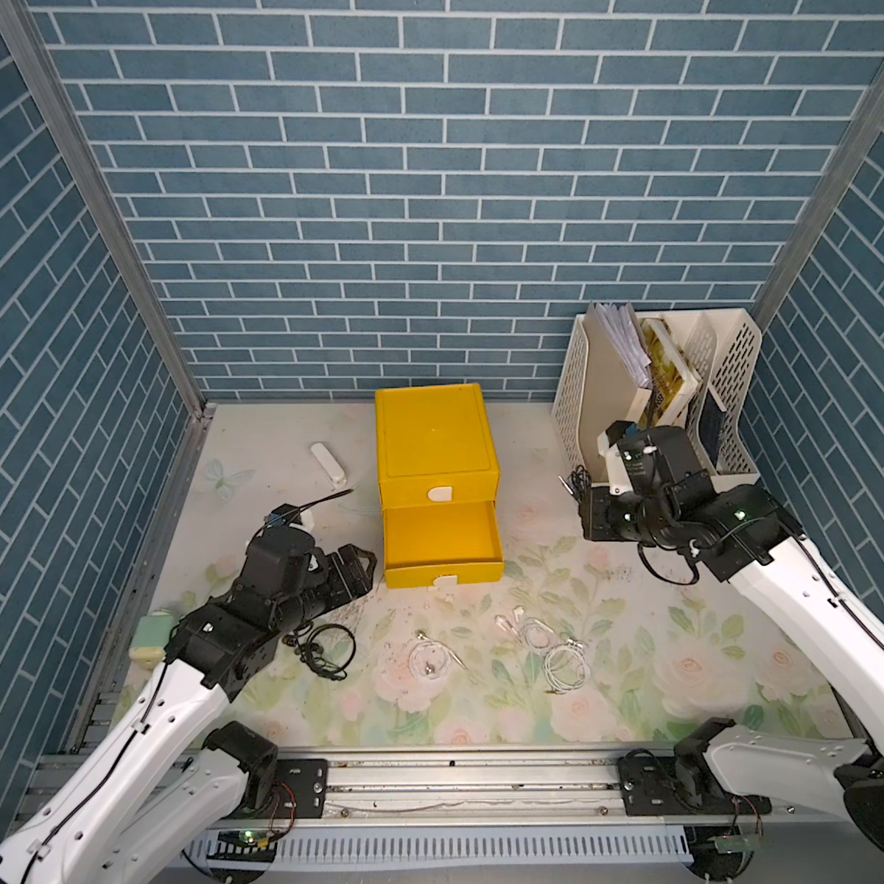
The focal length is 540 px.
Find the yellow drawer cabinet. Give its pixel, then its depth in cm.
(437, 448), 86.4 cm
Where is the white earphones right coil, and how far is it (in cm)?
(566, 668), 85.7 cm
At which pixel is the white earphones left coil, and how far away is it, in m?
(429, 658), 0.867 m
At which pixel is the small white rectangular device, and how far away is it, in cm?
(332, 467), 108.3 cm
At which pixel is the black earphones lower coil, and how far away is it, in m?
(304, 650), 0.868 m
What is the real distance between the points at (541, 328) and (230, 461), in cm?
70.1
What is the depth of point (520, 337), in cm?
114.0
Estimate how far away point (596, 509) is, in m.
0.648
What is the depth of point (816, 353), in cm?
94.2
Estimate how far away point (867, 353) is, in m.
0.832
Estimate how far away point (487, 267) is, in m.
1.013
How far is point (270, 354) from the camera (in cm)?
117.8
